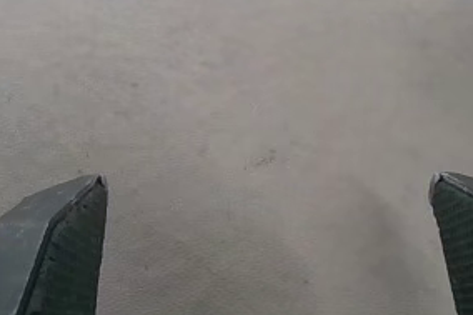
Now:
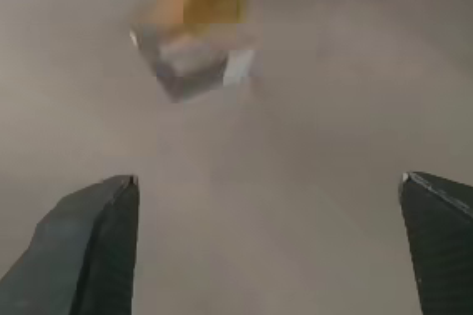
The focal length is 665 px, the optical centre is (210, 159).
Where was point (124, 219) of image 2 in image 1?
on the gripper
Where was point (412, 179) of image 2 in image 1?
on the gripper
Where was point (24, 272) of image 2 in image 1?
on the gripper
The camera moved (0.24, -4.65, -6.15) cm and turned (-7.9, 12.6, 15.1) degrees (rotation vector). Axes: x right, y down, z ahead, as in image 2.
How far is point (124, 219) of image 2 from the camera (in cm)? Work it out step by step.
Same point in image 1: it moves with the camera, so can't triangulate
Depth ≈ 9.0 cm
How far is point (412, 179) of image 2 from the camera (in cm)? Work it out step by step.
Same point in image 1: it moves with the camera, so can't triangulate
Depth ≈ 10.1 cm
